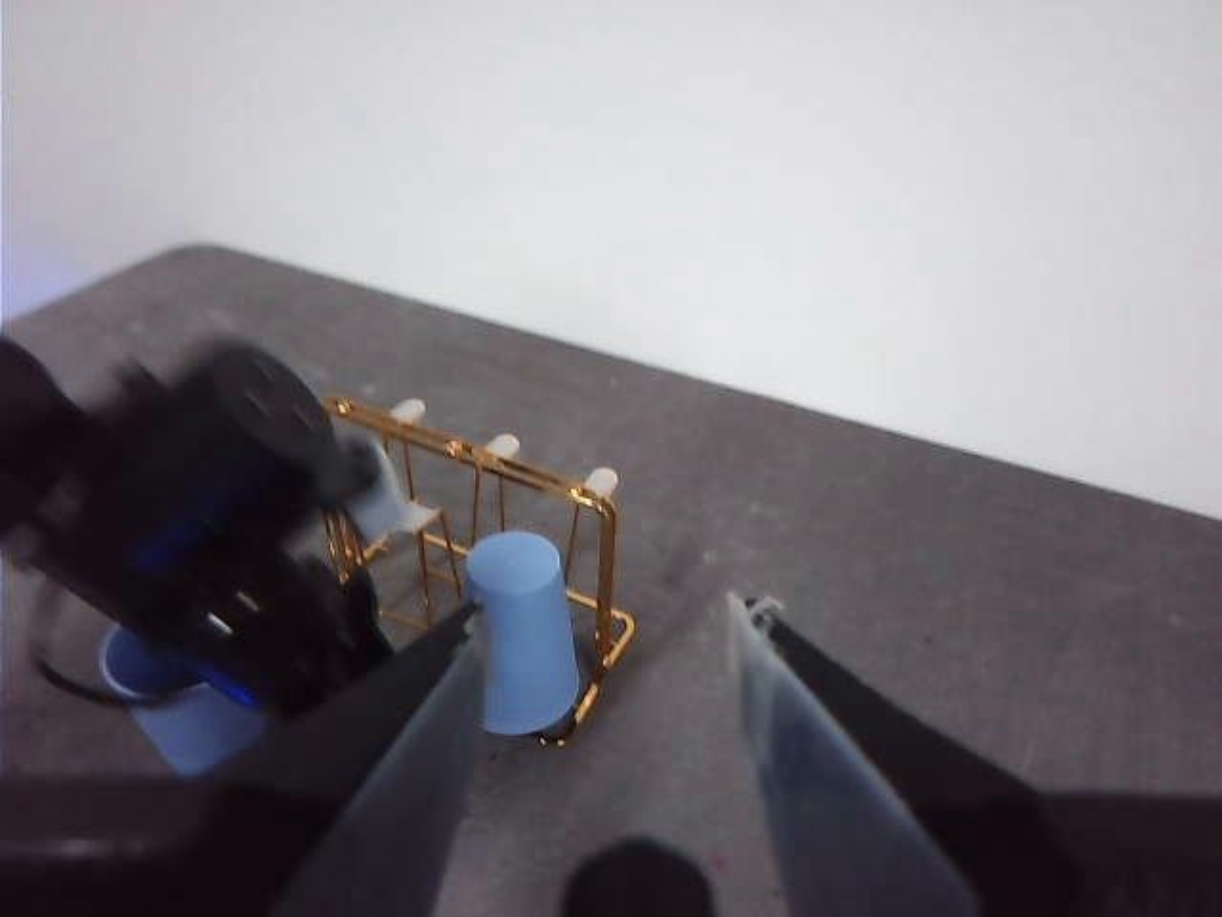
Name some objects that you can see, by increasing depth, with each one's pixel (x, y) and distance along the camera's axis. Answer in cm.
- blue cup: [136, 669], 50.5 cm
- blue cup: [531, 669], 51.3 cm
- gold metal rack: [613, 627], 66.0 cm

